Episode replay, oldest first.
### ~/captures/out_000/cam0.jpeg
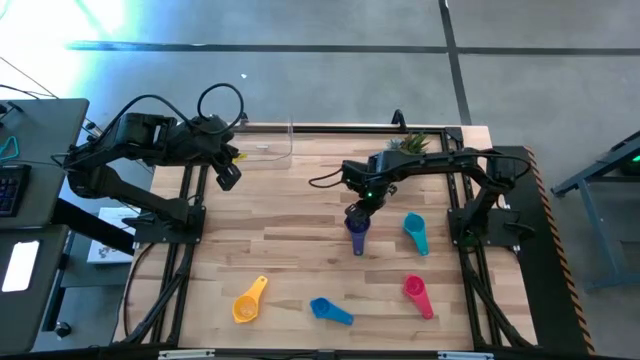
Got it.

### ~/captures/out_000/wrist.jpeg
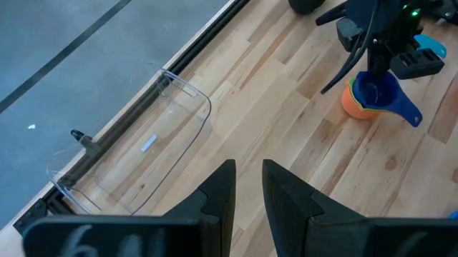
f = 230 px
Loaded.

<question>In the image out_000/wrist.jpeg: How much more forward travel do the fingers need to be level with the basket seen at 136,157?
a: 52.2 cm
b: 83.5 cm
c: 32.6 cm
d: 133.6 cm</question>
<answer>c</answer>
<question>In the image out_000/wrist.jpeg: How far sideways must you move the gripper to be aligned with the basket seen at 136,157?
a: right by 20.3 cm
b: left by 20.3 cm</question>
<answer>b</answer>
